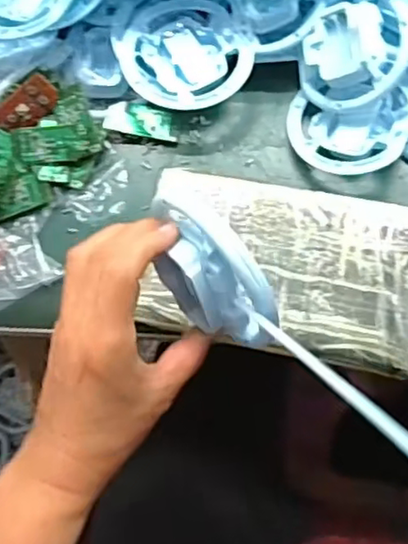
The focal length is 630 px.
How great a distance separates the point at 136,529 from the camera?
0.583m

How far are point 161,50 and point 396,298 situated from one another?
0.275m

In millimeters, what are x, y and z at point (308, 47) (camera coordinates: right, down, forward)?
(85, -182, 479)

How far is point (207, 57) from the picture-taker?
1.671ft

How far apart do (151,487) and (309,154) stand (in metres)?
0.322

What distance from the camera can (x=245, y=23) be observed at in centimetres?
49.8

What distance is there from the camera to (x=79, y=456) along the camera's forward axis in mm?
347

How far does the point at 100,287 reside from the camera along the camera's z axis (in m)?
0.334

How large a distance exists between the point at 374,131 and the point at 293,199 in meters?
0.090

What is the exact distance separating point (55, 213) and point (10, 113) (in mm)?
90

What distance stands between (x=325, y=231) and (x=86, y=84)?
0.231 meters

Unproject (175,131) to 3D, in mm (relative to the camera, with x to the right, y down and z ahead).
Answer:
(-23, -122, 526)

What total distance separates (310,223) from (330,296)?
5.6cm

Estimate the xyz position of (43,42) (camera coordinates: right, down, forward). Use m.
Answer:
(-0.132, -0.191, 0.506)

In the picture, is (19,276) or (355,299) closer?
(355,299)

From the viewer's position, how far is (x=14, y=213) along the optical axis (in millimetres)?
513

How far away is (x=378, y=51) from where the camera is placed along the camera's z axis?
452 millimetres

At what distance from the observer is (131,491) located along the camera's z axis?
0.593m

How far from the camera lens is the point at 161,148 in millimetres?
525
